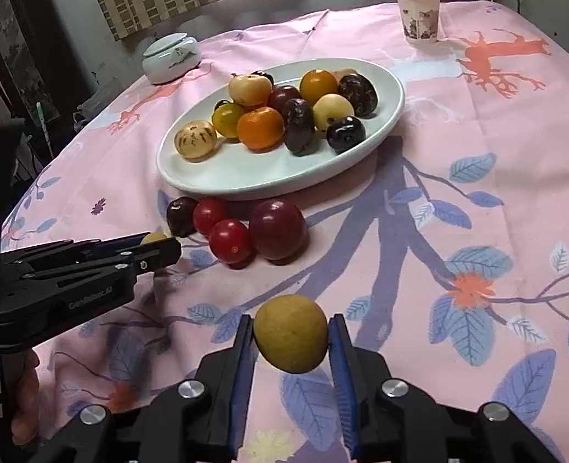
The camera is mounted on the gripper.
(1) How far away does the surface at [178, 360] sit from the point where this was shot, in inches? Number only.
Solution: 7.6
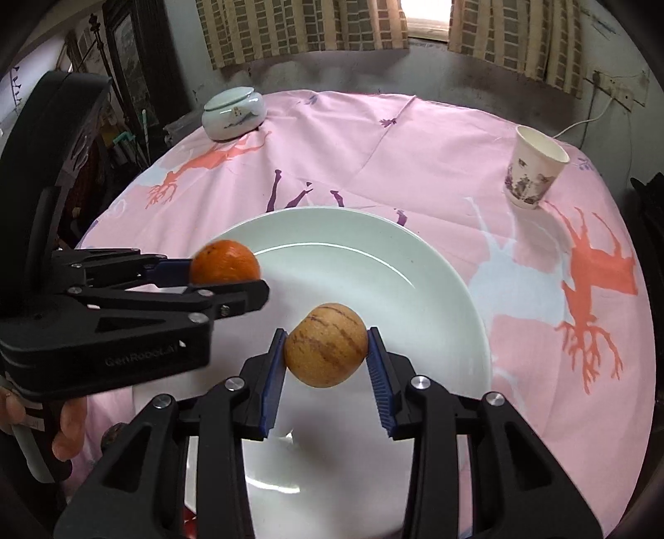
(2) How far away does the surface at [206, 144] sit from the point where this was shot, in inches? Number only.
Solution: 17.4
